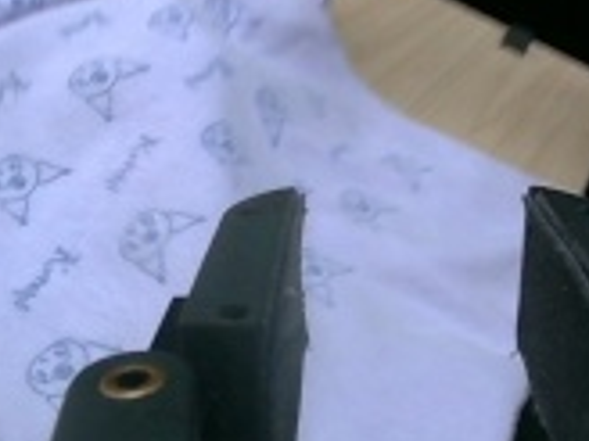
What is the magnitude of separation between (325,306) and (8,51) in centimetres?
17.0

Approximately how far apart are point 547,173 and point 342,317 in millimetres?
190

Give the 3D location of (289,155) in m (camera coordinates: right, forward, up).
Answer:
(-0.002, 0.371, 0.031)

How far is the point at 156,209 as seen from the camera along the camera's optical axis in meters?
0.308

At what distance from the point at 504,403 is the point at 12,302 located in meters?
0.180

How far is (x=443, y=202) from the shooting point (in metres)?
0.379

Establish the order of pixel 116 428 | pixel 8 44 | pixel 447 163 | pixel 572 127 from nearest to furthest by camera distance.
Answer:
pixel 116 428, pixel 8 44, pixel 447 163, pixel 572 127

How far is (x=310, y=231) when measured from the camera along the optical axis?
336 millimetres

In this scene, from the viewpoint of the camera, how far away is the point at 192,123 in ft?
1.077

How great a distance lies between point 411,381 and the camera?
0.940ft

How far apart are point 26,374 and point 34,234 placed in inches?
2.50

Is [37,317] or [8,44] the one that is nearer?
[37,317]

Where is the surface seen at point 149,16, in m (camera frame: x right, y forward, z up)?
(-0.066, 0.357, 0.093)

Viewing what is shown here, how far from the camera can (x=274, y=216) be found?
0.097m

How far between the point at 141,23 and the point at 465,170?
0.586ft

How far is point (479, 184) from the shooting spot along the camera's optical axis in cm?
40.0

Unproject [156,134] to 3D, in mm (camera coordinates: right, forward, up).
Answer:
(-56, 324, 36)

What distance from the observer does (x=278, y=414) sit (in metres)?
0.078

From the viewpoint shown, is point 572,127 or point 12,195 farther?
point 572,127

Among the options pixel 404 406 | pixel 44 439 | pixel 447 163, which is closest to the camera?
pixel 44 439

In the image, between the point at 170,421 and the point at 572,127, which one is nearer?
the point at 170,421

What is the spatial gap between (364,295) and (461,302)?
45 mm

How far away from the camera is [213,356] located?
74 millimetres
